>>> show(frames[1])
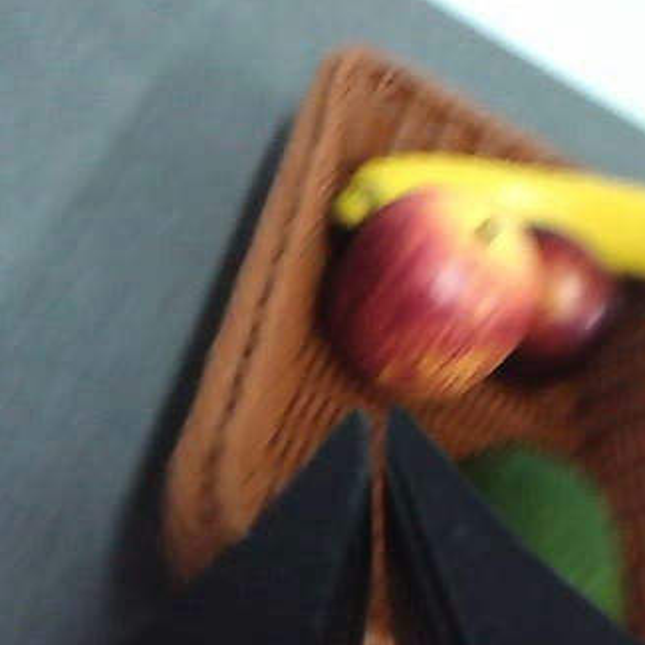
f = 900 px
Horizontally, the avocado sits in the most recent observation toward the right.
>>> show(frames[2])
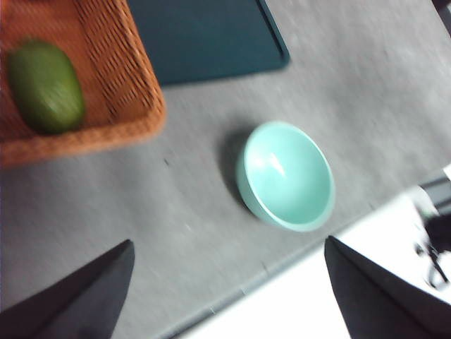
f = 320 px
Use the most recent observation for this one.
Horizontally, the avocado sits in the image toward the left.
